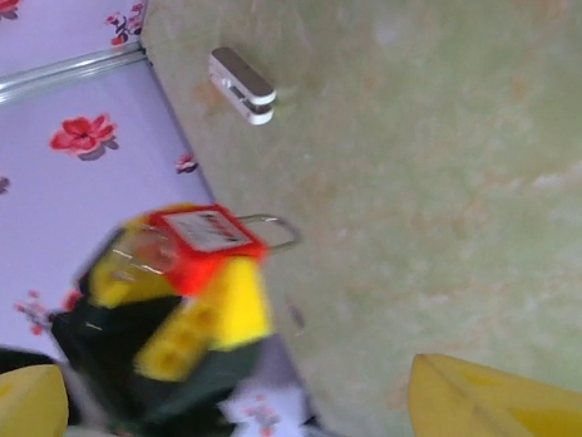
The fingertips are 24.7 cm off the table.
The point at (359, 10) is 0.0 cm above the table.
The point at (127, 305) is 24.3 cm above the table.
